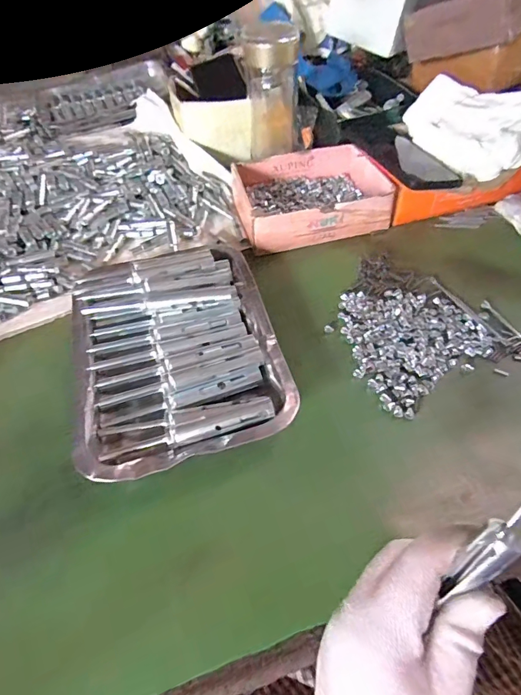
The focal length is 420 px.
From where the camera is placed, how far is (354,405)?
38.5 centimetres

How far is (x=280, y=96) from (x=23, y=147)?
0.439 meters

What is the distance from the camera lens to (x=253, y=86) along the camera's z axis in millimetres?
504

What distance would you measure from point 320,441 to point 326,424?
1.6 cm

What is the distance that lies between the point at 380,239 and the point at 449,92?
0.213 meters

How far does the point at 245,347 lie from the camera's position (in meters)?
0.385

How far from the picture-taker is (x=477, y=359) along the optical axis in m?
0.402

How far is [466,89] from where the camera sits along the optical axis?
52.2 cm

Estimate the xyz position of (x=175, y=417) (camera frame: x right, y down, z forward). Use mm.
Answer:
(-71, 58, 352)

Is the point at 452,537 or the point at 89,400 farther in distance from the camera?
the point at 89,400

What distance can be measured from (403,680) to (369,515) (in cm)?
16.8

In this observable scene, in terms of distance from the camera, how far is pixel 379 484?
35.7 centimetres

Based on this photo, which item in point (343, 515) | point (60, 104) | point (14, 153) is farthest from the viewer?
point (60, 104)

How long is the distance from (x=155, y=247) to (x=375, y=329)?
0.286 m

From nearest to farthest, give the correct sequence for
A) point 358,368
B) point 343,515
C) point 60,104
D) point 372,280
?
point 343,515 → point 358,368 → point 372,280 → point 60,104

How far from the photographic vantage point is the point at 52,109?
0.758m

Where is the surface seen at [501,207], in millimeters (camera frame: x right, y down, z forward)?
(277, -162, 488)

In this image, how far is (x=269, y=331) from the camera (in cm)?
39.9

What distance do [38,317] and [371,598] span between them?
425 mm

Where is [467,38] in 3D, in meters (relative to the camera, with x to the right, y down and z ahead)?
(0.235, -0.352, 0.483)

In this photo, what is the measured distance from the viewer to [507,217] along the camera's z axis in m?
0.488

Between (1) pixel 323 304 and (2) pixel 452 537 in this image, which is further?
(1) pixel 323 304

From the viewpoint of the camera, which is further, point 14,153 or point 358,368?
point 14,153
